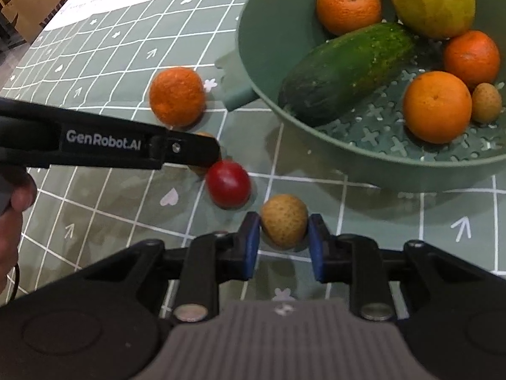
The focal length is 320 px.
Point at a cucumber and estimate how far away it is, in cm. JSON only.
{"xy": [342, 71], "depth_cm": 13.5}
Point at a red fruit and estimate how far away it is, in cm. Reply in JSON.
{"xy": [229, 184], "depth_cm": 18.5}
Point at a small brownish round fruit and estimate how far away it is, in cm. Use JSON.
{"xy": [487, 102], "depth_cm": 17.1}
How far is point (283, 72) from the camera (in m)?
0.194
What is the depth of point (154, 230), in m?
0.202
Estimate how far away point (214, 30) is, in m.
0.305
